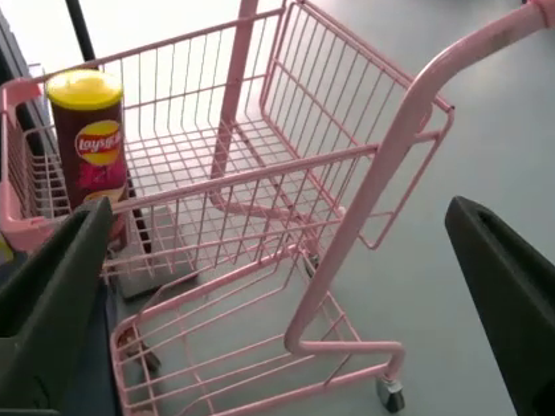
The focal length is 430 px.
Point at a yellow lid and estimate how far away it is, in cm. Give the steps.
Location: (84, 89)
Edge pixels: (45, 89), (121, 89)
Apparent span = 121 - 45 = 76 px
Physical span ~ 6.6 cm
Distance = focal length * physical span / apparent span = 430 * 6.6 / 76 = 37.3 cm
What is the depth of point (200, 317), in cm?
116.0
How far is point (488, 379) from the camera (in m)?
1.126
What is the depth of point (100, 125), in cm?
40.8
